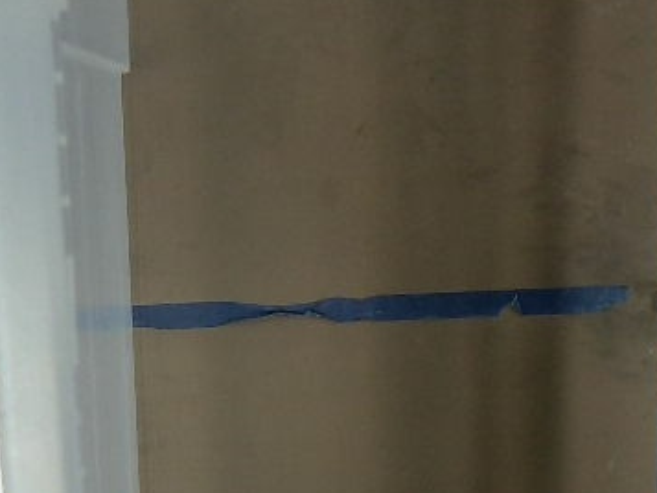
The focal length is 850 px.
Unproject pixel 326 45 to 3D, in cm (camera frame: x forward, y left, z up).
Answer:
(31.5, 0.1, 7.3)

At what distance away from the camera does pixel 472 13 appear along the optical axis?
12.24 inches

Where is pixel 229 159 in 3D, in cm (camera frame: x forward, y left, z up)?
(32.1, 3.7, 3.2)

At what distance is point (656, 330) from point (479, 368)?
0.219 feet

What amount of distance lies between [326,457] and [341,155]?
0.383ft

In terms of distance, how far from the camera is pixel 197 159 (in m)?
0.32

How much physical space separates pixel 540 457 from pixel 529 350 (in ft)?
0.14

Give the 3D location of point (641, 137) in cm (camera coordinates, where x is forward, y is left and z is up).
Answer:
(31.1, -11.3, 3.9)

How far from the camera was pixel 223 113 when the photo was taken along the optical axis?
1.048ft

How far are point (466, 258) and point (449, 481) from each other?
0.09m

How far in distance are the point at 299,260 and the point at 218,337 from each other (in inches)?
1.72

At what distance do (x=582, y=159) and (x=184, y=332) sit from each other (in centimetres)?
16.2

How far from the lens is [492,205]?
31.6cm

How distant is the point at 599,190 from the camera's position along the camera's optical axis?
0.31m

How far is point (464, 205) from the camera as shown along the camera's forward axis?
31.7cm

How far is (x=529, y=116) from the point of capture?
313 millimetres

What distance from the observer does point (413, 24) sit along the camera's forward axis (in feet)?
1.02

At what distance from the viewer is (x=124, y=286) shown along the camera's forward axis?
32.5 cm
